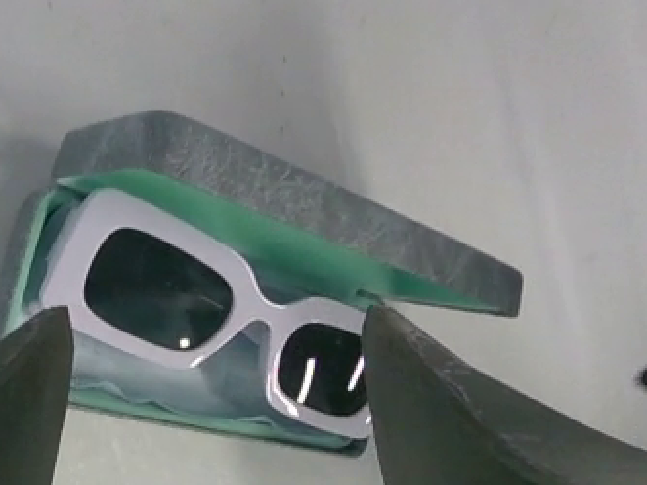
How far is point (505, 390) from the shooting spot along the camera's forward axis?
10.4 cm

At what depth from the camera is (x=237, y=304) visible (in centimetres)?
24.7

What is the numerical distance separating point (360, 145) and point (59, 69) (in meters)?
0.144

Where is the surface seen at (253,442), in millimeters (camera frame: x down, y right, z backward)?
(77, -28, -295)

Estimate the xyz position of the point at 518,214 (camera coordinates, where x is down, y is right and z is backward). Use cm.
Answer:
(-1.6, 10.3, -42.5)

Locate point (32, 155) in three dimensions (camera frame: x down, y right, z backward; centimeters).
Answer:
(-2.9, -9.6, -24.2)

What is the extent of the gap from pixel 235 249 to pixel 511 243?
0.701 ft

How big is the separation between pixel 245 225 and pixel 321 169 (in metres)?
0.117

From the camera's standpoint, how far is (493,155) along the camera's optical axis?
0.414 m

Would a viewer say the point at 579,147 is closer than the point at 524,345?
No

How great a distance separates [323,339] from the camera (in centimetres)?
27.2

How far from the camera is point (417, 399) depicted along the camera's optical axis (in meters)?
0.113

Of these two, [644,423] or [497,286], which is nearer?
[497,286]

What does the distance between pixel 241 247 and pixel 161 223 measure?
0.028 m

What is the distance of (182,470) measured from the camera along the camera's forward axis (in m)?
0.275

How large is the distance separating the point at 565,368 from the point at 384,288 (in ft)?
0.722

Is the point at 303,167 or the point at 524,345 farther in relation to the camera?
the point at 524,345

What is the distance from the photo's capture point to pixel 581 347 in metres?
0.457

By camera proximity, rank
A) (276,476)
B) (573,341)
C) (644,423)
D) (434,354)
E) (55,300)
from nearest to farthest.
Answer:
(434,354) → (55,300) → (276,476) → (573,341) → (644,423)

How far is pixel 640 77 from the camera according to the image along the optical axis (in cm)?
53.1

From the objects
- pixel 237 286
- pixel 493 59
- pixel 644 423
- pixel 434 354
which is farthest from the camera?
pixel 644 423

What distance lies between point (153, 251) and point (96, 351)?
0.039 metres

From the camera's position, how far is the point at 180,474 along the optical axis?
0.901 feet
